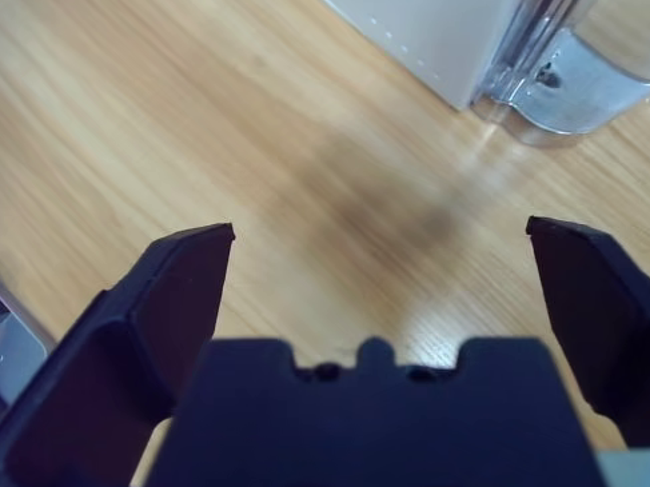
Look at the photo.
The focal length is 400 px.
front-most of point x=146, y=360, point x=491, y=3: point x=146, y=360
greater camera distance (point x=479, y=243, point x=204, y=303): point x=479, y=243
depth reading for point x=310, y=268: 24.0 centimetres
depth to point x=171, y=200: 25.7 centimetres
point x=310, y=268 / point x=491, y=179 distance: 12.1 centimetres
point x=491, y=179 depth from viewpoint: 22.6 centimetres
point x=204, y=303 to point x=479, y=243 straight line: 17.0 centimetres
